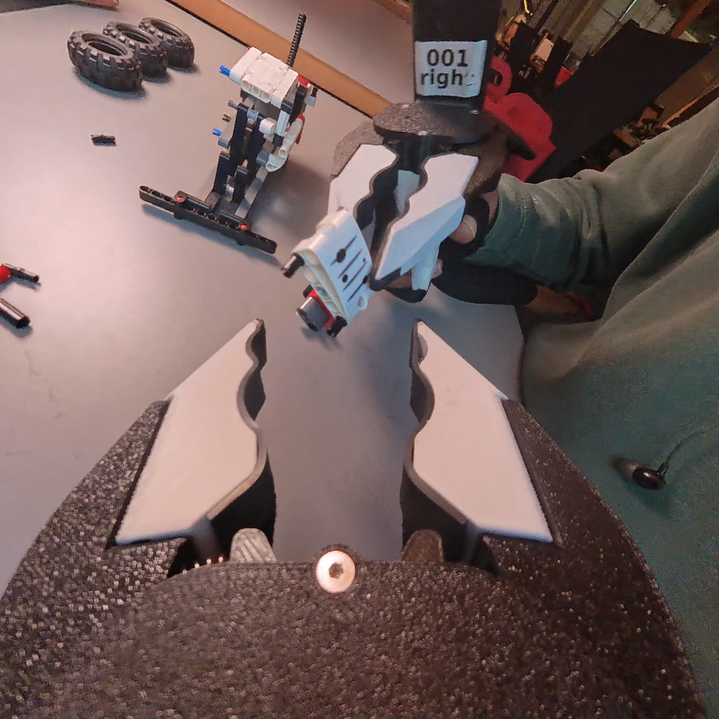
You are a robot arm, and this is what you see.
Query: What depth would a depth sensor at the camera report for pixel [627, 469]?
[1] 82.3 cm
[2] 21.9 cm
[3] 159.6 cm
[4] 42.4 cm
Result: 2
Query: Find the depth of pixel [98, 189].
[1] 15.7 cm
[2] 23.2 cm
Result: 2
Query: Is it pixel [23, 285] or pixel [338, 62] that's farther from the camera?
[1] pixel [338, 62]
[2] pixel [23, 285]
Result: 1
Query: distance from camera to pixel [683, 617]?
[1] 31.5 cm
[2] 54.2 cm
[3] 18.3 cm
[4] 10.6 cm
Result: 3
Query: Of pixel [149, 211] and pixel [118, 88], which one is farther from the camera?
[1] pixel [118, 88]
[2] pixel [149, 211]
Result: 1
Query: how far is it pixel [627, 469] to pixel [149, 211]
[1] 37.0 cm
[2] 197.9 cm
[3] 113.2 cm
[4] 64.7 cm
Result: 1
